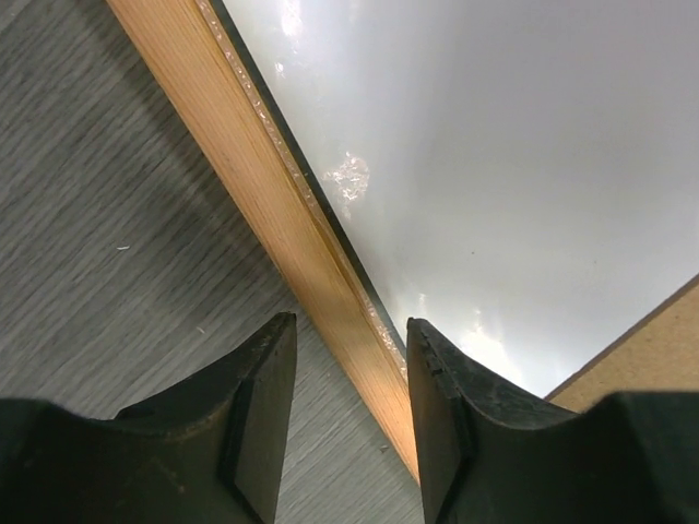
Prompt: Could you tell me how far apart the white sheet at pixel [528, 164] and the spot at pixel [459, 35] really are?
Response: around 52 mm

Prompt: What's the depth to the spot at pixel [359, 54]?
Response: around 134 mm

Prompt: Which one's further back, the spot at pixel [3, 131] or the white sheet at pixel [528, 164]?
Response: the white sheet at pixel [528, 164]

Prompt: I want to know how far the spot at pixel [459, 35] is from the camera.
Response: around 140 mm

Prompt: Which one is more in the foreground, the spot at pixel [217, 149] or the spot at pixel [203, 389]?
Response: the spot at pixel [203, 389]

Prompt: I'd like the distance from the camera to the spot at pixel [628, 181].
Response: around 182 mm

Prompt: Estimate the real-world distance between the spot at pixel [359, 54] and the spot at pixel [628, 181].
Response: around 120 mm

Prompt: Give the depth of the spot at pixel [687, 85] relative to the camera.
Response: around 172 mm

